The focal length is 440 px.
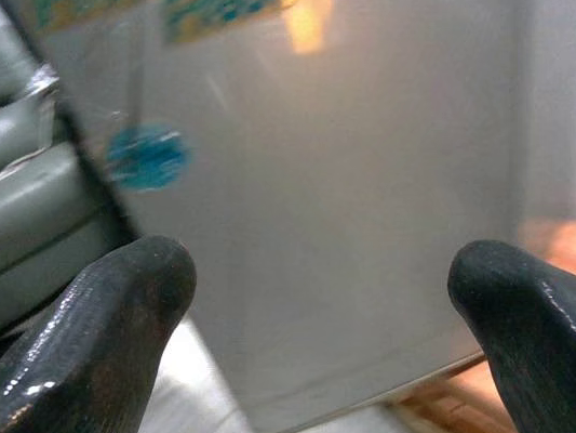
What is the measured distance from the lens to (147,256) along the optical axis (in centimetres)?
8.5

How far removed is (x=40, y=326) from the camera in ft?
0.207

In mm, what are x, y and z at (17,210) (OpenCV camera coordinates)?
(-508, -11, 837)

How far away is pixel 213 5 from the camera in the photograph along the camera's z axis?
0.335m

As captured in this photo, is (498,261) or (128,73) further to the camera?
(128,73)

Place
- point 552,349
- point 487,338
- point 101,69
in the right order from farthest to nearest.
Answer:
point 101,69, point 487,338, point 552,349

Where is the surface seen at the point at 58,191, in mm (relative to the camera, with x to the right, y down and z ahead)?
(-438, -48, 852)

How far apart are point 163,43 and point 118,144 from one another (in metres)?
0.084

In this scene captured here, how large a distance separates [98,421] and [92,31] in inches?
12.58

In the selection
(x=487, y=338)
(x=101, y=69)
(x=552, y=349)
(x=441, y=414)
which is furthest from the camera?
(x=441, y=414)

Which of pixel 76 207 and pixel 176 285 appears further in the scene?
pixel 76 207

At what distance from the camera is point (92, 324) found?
0.063 metres

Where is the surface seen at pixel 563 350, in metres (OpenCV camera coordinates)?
(0.041, 0.020, 0.064)

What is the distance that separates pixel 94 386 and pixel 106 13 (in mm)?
319

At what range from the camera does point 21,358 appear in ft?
0.191

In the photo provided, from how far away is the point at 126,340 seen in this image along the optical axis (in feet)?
0.228

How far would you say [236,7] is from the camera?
1.118ft

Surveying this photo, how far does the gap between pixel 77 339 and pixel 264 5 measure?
1.110ft

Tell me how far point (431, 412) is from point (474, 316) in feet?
2.726

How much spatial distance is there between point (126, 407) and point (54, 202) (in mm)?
886

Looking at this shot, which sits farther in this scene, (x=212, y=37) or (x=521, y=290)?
(x=212, y=37)

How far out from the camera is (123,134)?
0.349 metres

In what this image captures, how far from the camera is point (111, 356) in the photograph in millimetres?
65
